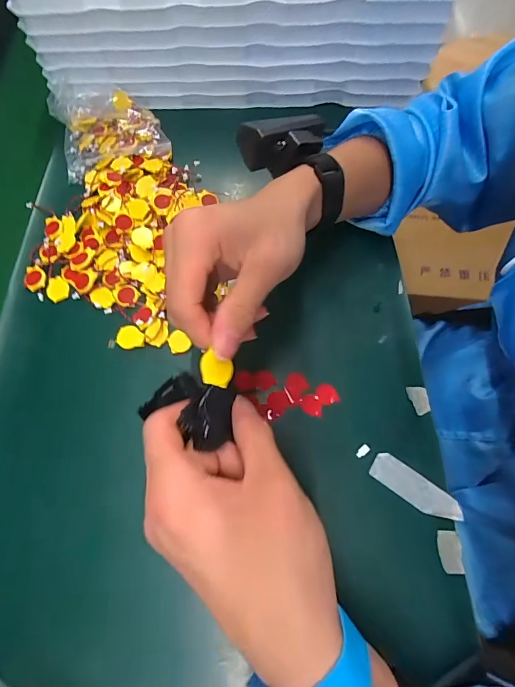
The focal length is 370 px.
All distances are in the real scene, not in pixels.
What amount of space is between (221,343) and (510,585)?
38.5 cm

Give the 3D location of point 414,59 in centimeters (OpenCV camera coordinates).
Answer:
(16.1, -29.3, 35.5)

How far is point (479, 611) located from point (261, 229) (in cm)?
44.6

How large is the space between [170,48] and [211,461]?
39.8 cm

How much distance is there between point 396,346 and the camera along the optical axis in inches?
12.45

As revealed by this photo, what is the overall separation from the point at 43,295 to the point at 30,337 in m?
0.039

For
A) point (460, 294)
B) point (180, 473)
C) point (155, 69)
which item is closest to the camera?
point (180, 473)

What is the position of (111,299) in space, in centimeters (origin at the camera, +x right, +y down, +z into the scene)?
(-13.1, -4.1, 31.9)

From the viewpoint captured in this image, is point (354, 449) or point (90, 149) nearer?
point (354, 449)

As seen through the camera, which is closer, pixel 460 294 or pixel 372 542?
pixel 372 542

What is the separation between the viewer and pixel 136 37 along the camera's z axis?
332mm

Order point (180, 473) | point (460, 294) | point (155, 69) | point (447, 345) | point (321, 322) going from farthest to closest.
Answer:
point (460, 294)
point (447, 345)
point (155, 69)
point (321, 322)
point (180, 473)

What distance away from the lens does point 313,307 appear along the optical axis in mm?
333

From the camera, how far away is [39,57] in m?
0.351

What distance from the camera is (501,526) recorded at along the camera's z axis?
38.8 cm

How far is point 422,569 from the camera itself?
26.5 cm

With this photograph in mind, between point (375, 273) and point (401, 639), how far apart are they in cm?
25.3

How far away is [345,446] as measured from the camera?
0.290m

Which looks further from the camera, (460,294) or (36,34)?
(460,294)

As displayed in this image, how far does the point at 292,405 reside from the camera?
0.299 metres

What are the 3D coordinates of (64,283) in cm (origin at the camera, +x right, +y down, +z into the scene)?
(-17.9, -5.6, 32.4)

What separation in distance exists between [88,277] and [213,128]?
25.2 cm

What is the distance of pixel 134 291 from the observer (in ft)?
1.059
